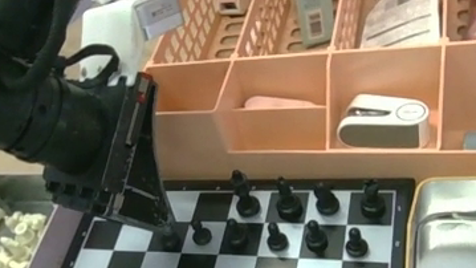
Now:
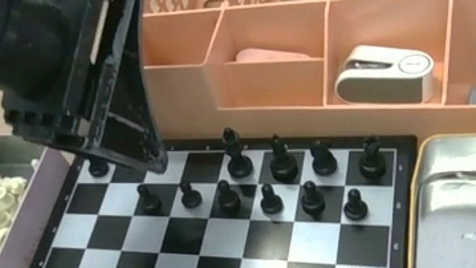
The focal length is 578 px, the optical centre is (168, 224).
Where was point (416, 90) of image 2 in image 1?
[413, 136]
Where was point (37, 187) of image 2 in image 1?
[56, 223]
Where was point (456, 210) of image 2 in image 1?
[453, 248]
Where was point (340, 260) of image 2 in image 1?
out of view
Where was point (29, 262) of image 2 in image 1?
out of view
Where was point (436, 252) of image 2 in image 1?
out of view
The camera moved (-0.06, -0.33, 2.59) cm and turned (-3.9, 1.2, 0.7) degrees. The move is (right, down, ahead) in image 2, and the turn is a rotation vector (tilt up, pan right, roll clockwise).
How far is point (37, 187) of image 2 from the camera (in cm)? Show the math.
Same point in image 1: (56, 223)
Lens distortion: small
Corrected for the turn = (56, 223) rotated by (3.9, -1.2, -0.7) degrees = (43, 185)
Shift in x = 43 - 37 = 6 px, too small to triangulate
Depth by eye ≈ 46.9 cm
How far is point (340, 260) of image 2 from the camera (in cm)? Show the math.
Same point in image 1: out of view, so can't triangulate
Depth by eye ≈ 37.5 cm
